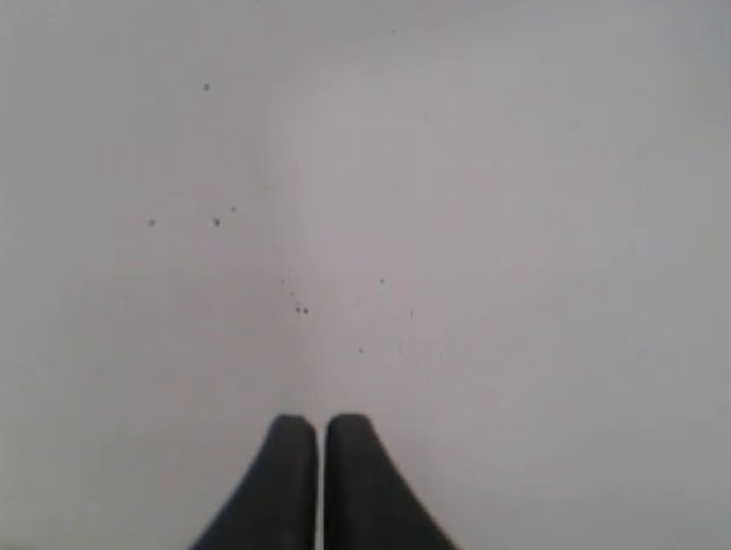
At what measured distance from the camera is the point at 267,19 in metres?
0.707

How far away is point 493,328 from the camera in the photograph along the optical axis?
2.123ft

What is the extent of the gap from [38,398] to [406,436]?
1.532 ft

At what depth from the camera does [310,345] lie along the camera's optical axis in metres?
0.737

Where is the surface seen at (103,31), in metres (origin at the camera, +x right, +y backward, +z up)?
(-0.253, -0.802, 0.235)

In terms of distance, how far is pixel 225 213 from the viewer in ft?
2.501

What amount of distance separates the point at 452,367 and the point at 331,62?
0.265 meters

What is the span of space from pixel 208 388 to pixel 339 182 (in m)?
0.251

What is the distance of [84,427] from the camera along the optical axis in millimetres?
912

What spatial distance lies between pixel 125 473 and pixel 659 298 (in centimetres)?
58.3

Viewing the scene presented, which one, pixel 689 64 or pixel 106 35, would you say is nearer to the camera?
pixel 689 64

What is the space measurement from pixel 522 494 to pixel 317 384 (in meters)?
0.196

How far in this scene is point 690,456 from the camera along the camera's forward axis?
0.586 meters

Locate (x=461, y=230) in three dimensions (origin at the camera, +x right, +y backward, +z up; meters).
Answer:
(0.073, -0.650, 0.034)

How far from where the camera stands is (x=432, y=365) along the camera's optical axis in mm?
680

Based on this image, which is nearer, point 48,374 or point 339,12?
point 339,12

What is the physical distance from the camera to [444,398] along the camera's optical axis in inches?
26.71

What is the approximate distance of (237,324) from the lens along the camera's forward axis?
0.775m

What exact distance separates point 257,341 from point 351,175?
18.4cm

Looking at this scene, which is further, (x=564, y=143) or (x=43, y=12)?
(x=43, y=12)

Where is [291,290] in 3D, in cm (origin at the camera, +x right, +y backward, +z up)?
(-6.5, -73.8, -1.4)
